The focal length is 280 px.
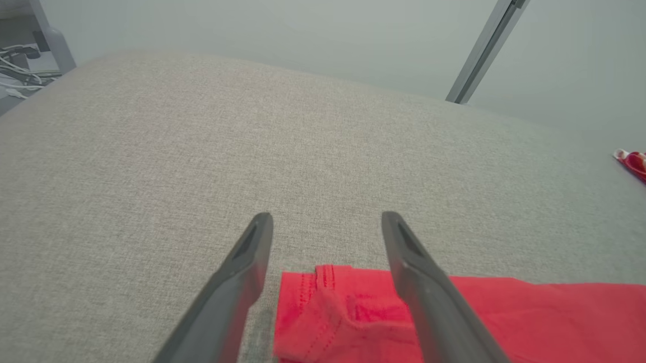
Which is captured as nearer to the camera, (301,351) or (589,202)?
(301,351)

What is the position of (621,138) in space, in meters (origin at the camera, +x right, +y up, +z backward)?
(0.860, 0.126, -0.735)

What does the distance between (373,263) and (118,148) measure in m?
0.223

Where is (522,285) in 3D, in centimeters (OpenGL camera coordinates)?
(13.6, -7.1, -18.1)

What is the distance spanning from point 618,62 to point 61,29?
1.305 m

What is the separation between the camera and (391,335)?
0.432 ft

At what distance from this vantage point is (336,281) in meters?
0.163

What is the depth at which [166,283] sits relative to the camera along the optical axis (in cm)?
16.3

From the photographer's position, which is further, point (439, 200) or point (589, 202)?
point (589, 202)

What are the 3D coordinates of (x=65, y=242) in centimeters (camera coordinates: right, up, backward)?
(-16.0, -3.8, -17.1)

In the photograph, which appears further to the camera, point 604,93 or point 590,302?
point 604,93

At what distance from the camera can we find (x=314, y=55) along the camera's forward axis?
64.1 centimetres

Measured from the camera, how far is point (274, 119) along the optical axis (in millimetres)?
287

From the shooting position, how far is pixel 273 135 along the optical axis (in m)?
0.268

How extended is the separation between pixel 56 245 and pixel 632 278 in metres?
0.438

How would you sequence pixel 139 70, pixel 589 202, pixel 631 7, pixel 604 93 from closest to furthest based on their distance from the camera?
pixel 589 202 < pixel 139 70 < pixel 631 7 < pixel 604 93

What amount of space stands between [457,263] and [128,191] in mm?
245

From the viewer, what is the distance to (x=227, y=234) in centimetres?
18.8

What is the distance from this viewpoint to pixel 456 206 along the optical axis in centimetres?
23.8

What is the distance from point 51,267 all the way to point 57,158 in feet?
0.330

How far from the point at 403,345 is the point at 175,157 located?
0.694 feet

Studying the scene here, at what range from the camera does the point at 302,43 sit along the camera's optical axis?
2.049ft

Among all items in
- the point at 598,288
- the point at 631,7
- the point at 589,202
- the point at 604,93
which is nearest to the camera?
the point at 598,288
